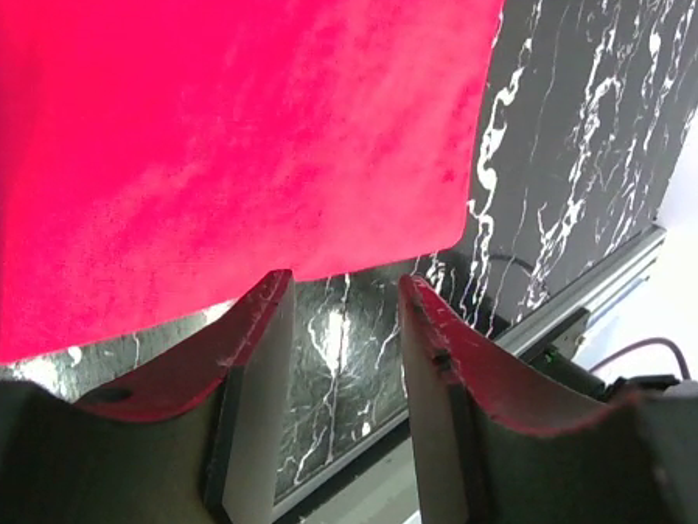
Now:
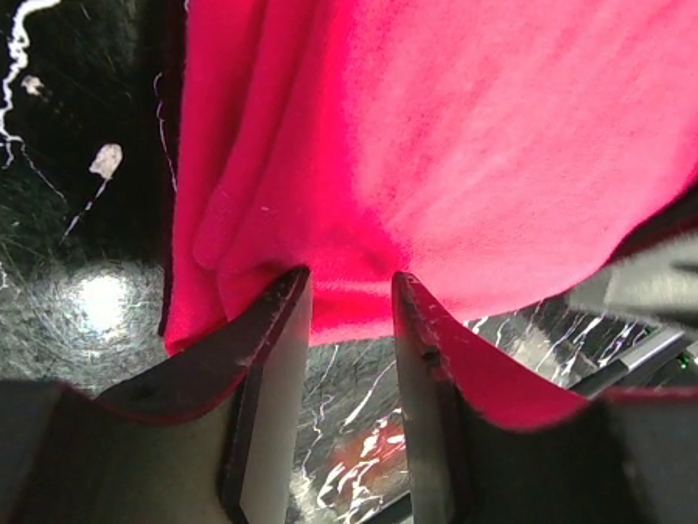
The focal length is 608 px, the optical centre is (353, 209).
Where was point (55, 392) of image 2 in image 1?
on the gripper
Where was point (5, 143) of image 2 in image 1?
out of view
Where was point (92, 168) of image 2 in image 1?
out of view
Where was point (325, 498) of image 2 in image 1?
hidden
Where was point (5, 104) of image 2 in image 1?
out of view
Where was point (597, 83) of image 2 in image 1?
[251, 112]
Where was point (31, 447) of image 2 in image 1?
on the gripper
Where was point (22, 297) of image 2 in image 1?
out of view
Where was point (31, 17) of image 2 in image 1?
out of view
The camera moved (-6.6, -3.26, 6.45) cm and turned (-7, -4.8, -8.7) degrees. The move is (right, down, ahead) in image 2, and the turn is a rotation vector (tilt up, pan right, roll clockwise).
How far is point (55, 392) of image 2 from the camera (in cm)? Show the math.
Same point in image 1: it moves with the camera, so can't triangulate
Depth by eye ~ 3.5 cm
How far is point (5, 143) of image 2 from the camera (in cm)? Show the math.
Same point in image 1: out of view, so can't triangulate
Depth by eye ~ 9.2 cm
